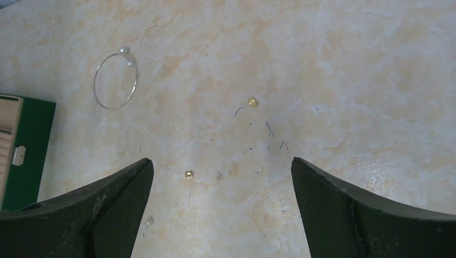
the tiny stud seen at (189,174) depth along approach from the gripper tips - 102 millimetres
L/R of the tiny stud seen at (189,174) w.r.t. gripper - Left
